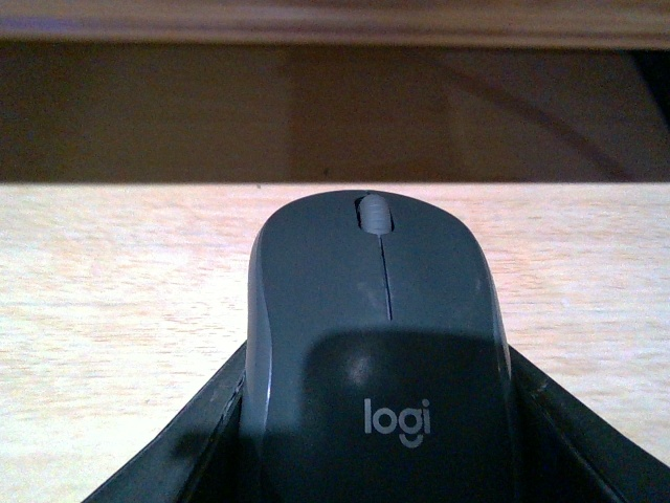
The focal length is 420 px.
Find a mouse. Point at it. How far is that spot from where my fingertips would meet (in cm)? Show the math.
Where the fingertips would meet: at (368, 350), depth ≈ 10.0 cm
Mouse: at (378, 393), depth ≈ 7.3 cm
Ahead = object depth − fingertip depth = 7.3 − 10.0 = -2.7 cm
Right of the fingertips ≈ 0.0 cm
Down from the fingertips ≈ 0.2 cm
Distance = √(ahead² + right² + down²) = √((-2.7)² + 0.0² + 0.2²) = 2.7 cm
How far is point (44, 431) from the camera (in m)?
0.103
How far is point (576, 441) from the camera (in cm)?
6.7
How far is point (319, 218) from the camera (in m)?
0.098
